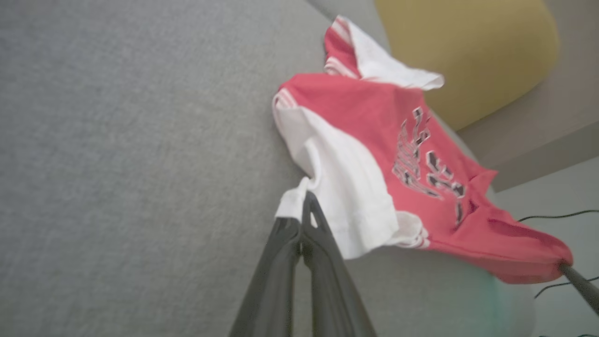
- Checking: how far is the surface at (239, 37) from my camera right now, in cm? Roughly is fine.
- I'd say 19 cm.
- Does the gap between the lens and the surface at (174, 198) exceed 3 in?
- yes
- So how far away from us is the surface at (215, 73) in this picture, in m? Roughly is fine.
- Depth: 0.16 m.
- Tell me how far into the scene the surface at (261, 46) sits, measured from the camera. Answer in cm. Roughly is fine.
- Its depth is about 20 cm.
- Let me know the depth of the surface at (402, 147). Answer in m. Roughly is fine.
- Estimated at 0.27 m.
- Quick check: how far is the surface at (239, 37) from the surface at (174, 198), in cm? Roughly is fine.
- roughly 14 cm
